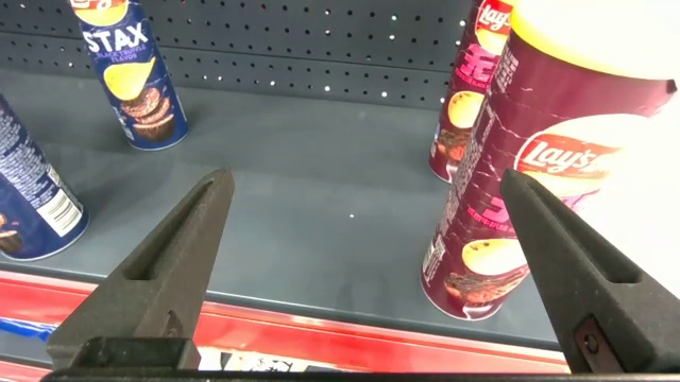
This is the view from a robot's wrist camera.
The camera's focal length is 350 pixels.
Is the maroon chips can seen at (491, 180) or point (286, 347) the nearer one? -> The nearer to the camera, of the maroon chips can seen at (491, 180) and point (286, 347), is the maroon chips can seen at (491, 180).
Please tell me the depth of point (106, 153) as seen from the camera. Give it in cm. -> From where the picture was taken, point (106, 153) is about 37 cm away.
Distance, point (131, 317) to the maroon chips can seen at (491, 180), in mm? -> Point (131, 317) and the maroon chips can seen at (491, 180) are 150 mm apart.
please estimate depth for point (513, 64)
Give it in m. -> Point (513, 64) sits 0.13 m from the camera.
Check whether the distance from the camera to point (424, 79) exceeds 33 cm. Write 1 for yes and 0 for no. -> 1
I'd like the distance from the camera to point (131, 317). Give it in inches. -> The depth of point (131, 317) is 3 in.
